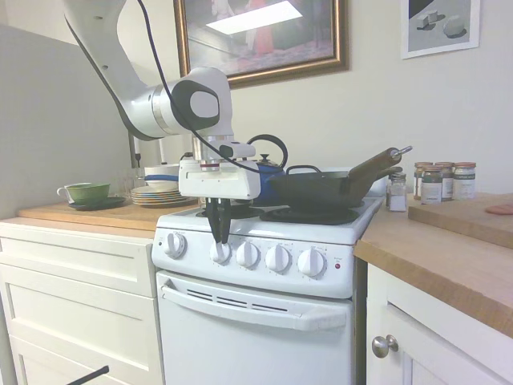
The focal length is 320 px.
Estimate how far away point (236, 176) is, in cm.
61.2
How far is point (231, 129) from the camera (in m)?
0.636
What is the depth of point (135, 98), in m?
0.570
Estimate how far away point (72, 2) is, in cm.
43.1
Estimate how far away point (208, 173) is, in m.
0.652
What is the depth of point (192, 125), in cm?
54.4
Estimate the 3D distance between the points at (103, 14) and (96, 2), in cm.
2.4
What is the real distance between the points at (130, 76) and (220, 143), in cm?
19.9
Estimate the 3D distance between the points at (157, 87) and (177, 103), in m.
0.062
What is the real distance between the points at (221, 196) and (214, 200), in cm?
2.8
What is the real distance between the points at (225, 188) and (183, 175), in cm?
12.2
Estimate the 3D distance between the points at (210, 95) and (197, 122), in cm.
5.7
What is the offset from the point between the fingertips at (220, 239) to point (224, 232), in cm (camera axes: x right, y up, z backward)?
0.8, 1.7, 1.2
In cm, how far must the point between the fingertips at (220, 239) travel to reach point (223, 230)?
2.6
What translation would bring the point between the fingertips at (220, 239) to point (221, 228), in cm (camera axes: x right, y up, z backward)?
0.4, 2.4, 2.0
